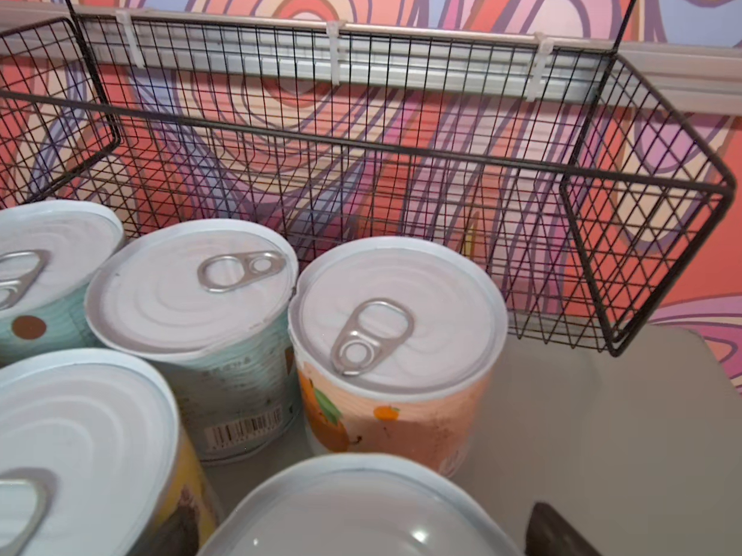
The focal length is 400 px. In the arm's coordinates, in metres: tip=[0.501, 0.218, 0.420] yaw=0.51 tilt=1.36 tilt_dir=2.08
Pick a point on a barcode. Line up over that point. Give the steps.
Barcode: at (229, 434)
Where the gripper would land: (350, 526)
Offset right in the picture ≈ -0.046 m
Offset up in the picture ≈ 0.049 m
Picture right, in the arm's axes = (cos(yaw), sin(yaw)) = (cos(0.51), sin(0.51)) = (0.873, 0.488)
Picture up, in the arm's axes = (-sin(yaw), cos(yaw)) = (-0.488, 0.873)
Move = offset right × picture right + offset up × picture up = -0.046 × (0.873, 0.488) + 0.049 × (-0.488, 0.873) = (-0.064, 0.020) m
Goal = tip + move = (0.501, 0.218) + (-0.064, 0.020) = (0.437, 0.238) m
Length of the move = √((-0.064)² + 0.020²) = 0.067 m
Lined up already (within 0.02 m)? 0.067 ≥ 0.02, so no
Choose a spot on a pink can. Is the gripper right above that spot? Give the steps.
Pink can: at (397, 315)
Where the gripper would land: (350, 526)
Offset right in the picture ≈ 0.017 m
Offset up in the picture ≈ 0.063 m
Picture right, in the arm's axes = (cos(yaw), sin(yaw)) = (cos(0.51), sin(0.51)) = (0.873, 0.488)
Picture up, in the arm's axes = (-sin(yaw), cos(yaw)) = (-0.488, 0.873)
Move = offset right × picture right + offset up × picture up = 0.017 × (0.873, 0.488) + 0.063 × (-0.488, 0.873) = (-0.016, 0.063) m
Goal = tip + move = (0.501, 0.218) + (-0.016, 0.063) = (0.485, 0.281) m
Length of the move = √((-0.016)² + 0.063²) = 0.065 m
Lined up (within 0.02 m)? 0.065 ≥ 0.02, so no
